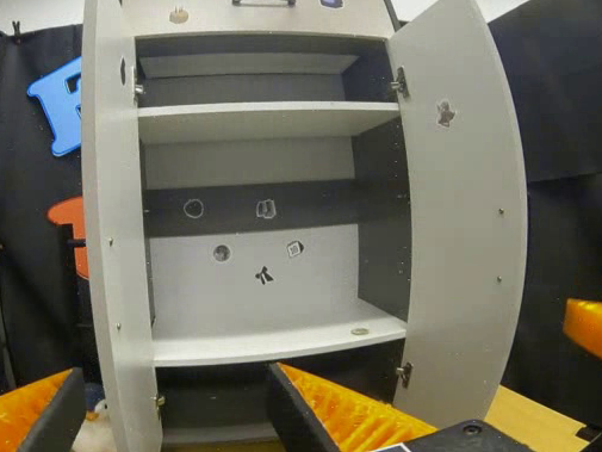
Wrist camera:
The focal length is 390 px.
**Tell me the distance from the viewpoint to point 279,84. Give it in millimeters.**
868 mm

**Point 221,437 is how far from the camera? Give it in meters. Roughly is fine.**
0.64 m

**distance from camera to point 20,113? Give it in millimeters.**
907 mm

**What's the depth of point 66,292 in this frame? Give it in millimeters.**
979 mm

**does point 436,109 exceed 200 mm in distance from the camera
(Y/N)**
Y

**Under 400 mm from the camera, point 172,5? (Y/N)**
N

